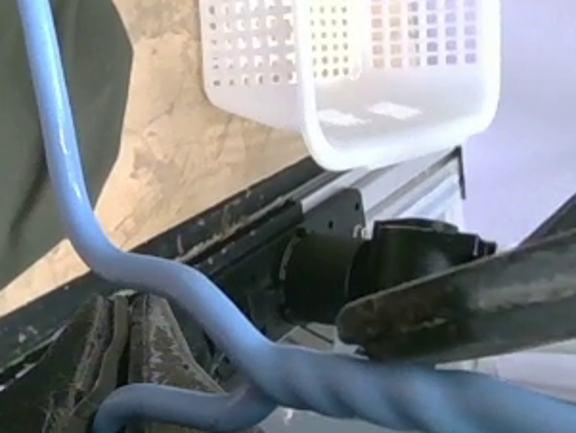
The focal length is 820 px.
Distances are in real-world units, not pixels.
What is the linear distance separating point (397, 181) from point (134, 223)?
12.67 inches

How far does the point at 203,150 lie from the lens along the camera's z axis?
1.747 feet

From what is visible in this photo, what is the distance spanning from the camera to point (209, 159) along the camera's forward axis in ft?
1.766

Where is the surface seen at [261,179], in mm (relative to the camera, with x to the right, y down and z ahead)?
(-21, -27, 586)

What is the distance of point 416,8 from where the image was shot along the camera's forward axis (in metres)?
0.652

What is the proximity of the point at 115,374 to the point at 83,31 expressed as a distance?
32.5cm

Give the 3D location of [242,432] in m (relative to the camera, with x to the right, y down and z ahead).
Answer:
(-0.005, 0.022, 0.085)

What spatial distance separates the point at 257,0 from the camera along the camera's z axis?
0.459 meters

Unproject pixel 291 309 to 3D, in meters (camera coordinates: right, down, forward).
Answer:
(0.000, 0.064, 0.587)

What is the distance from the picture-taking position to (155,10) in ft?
1.593

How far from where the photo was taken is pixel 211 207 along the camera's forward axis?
542 millimetres

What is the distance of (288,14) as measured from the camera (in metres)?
0.440

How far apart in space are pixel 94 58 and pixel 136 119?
0.275 ft

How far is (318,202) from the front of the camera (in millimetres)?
635

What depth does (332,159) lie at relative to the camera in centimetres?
45.8

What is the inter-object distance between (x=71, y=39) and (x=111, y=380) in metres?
0.319
